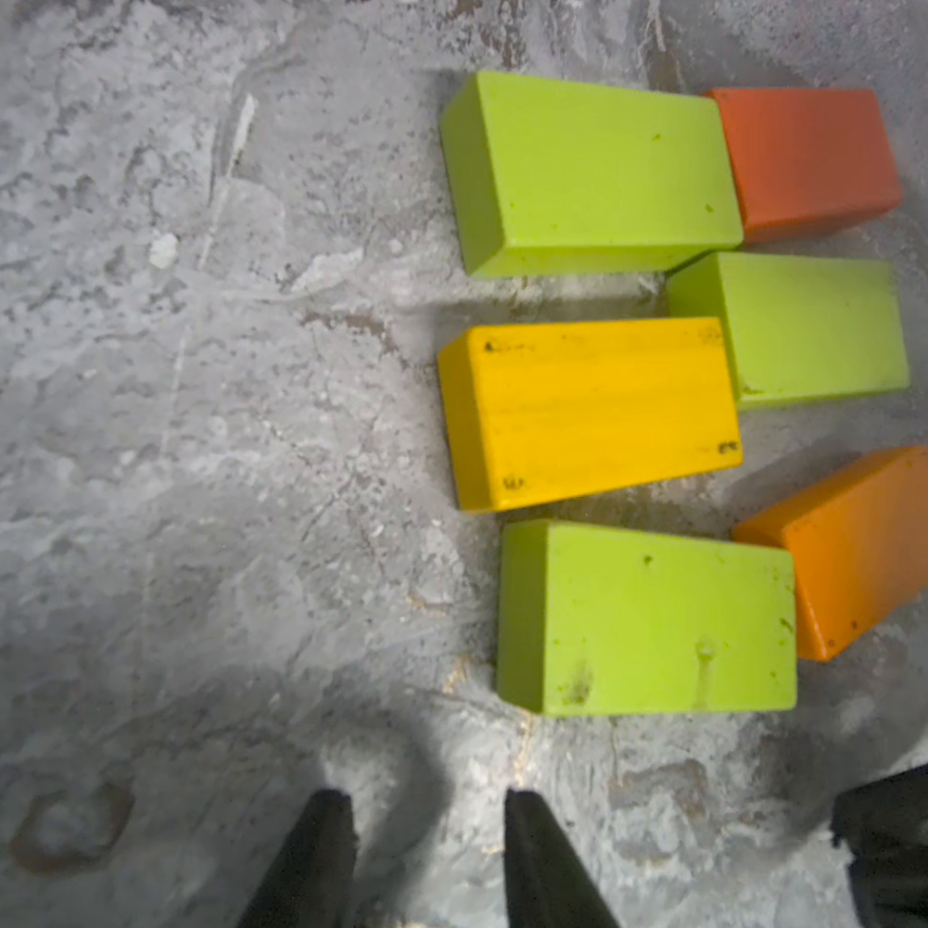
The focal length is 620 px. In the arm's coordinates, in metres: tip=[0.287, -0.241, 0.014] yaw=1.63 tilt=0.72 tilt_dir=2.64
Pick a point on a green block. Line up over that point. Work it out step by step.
Green block: at (587, 171)
Spot straight below the gripper: (413, 813)
Error right in the picture ~ 0.028 m
Error up in the picture ~ 0.103 m
Picture right, in the arm's axes = (cos(yaw), sin(yaw)) = (cos(1.63), sin(1.63)) = (-0.059, 0.998)
Picture up, in the arm's axes = (-sin(yaw), cos(yaw)) = (-0.998, -0.059)
Move = error right * picture right + error up * picture up = 0.028 * (-0.059, 0.998) + 0.103 * (-0.998, -0.059) = (-0.104, 0.022) m
Goal = tip + move = (0.287, -0.241) + (-0.104, 0.022) = (0.183, -0.219) m
Length of the move = sqrt((-0.104)**2 + 0.022**2) = 0.106 m
Already lined up (within 0.02 m)? 0.106 >= 0.02, so no
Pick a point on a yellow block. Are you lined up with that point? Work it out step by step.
Yellow block: at (587, 407)
Spot straight below the gripper: (413, 813)
Error right in the picture ~ 0.026 m
Error up in the picture ~ 0.062 m
Picture right, in the arm's axes = (cos(yaw), sin(yaw)) = (cos(1.63), sin(1.63)) = (-0.059, 0.998)
Picture up, in the arm's axes = (-sin(yaw), cos(yaw)) = (-0.998, -0.059)
Move = error right * picture right + error up * picture up = 0.026 * (-0.059, 0.998) + 0.062 * (-0.998, -0.059) = (-0.063, 0.022) m
Goal = tip + move = (0.287, -0.241) + (-0.063, 0.022) = (0.224, -0.219) m
Length of the move = sqrt((-0.063)**2 + 0.022**2) = 0.067 m
Lined up (within 0.02 m)? 0.067 >= 0.02, so no
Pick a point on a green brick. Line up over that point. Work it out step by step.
Green brick: at (809, 314)
Spot straight below the gripper: (413, 813)
Error right in the picture ~ 0.084 m
Error up in the picture ~ 0.085 m
Picture right, in the arm's axes = (cos(yaw), sin(yaw)) = (cos(1.63), sin(1.63)) = (-0.059, 0.998)
Picture up, in the arm's axes = (-sin(yaw), cos(yaw)) = (-0.998, -0.059)
Move = error right * picture right + error up * picture up = 0.084 * (-0.059, 0.998) + 0.085 * (-0.998, -0.059) = (-0.090, 0.079) m
Goal = tip + move = (0.287, -0.241) + (-0.090, 0.079) = (0.197, -0.162) m
Length of the move = sqrt((-0.090)**2 + 0.079**2) = 0.120 m
Already lined up (within 0.02 m)? 0.120 >= 0.02, so no
